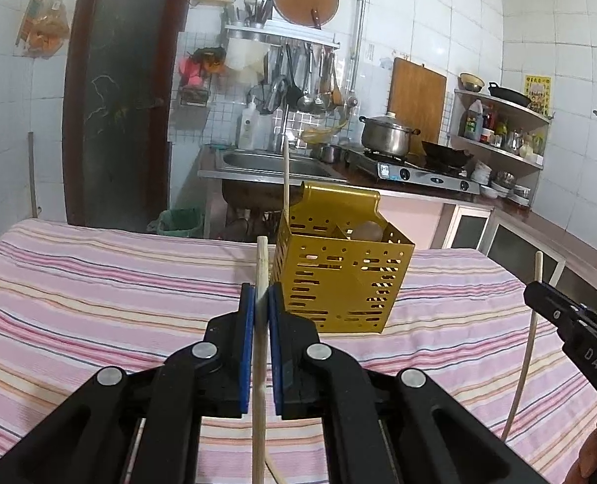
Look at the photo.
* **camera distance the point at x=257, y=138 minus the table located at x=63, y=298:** 1.198 metres
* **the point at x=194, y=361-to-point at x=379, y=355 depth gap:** 0.268 metres
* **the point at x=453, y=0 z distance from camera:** 1.408 metres
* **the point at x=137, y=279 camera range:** 0.370 metres
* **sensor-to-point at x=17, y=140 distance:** 1.026 metres
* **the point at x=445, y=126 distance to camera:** 1.808 metres
